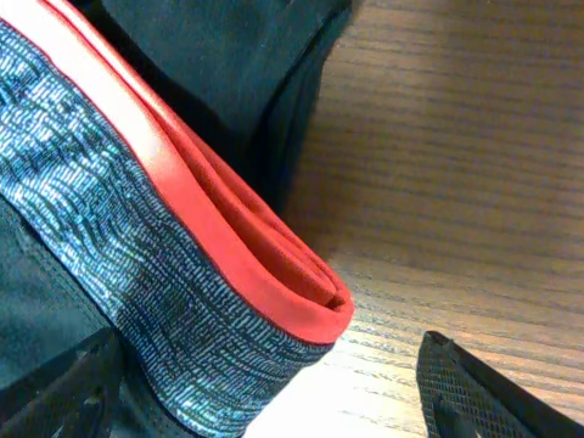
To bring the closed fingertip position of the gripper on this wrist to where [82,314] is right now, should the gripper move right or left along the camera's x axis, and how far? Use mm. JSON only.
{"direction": "left", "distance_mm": 46}

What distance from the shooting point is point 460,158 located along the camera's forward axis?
118 millimetres

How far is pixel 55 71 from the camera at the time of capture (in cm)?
8.3

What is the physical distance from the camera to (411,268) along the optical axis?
12.4cm

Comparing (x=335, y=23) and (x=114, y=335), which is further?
(x=335, y=23)

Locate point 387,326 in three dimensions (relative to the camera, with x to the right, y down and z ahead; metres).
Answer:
(0.030, 0.034, 0.127)

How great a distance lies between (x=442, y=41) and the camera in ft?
0.373

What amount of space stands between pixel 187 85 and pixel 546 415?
0.109 metres

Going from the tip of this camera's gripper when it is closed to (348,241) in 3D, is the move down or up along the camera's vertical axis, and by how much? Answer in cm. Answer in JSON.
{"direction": "up", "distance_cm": 2.7}

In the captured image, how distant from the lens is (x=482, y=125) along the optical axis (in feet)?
0.383

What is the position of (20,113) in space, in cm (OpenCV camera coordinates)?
(-6.2, -2.4, 8.6)

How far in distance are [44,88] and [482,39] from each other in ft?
0.375

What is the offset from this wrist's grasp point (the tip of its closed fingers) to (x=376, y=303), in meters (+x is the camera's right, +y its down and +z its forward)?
(0.032, -0.008, 0.032)

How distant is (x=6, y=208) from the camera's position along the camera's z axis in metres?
0.093

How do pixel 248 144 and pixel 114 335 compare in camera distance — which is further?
pixel 248 144

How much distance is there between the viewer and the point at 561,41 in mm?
112

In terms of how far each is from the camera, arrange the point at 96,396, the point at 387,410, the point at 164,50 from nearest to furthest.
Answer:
the point at 96,396, the point at 164,50, the point at 387,410

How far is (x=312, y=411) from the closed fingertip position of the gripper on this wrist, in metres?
0.050

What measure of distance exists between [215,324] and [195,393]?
1.8cm

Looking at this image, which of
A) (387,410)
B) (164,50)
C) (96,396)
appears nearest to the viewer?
(96,396)

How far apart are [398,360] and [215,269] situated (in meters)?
0.078

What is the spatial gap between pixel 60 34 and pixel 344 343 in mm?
115

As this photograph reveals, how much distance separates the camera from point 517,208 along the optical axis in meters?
0.120

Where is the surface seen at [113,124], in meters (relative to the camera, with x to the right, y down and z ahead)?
(-0.039, -0.020, 0.083)

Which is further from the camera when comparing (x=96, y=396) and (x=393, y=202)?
(x=393, y=202)

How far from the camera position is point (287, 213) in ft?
0.404

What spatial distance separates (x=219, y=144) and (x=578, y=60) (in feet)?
0.338
